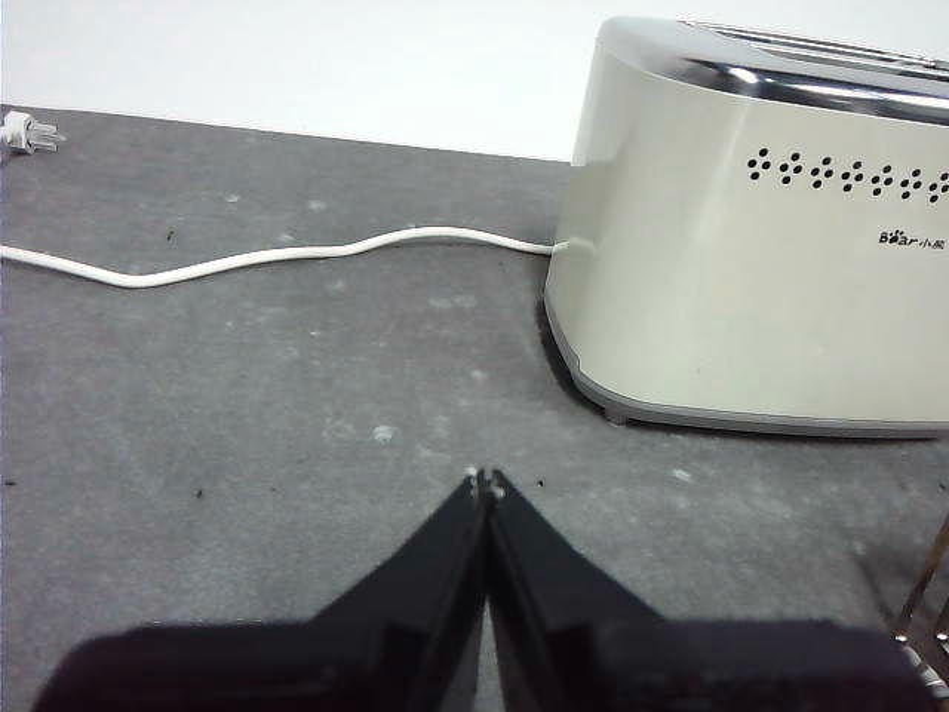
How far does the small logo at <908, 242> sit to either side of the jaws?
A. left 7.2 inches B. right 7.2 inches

B

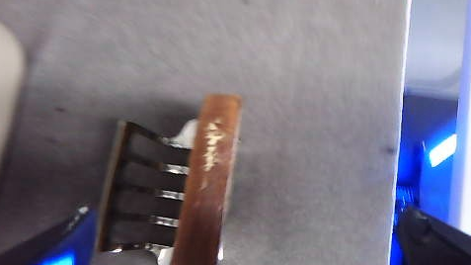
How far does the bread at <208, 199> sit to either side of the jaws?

Left 0.6 inches.

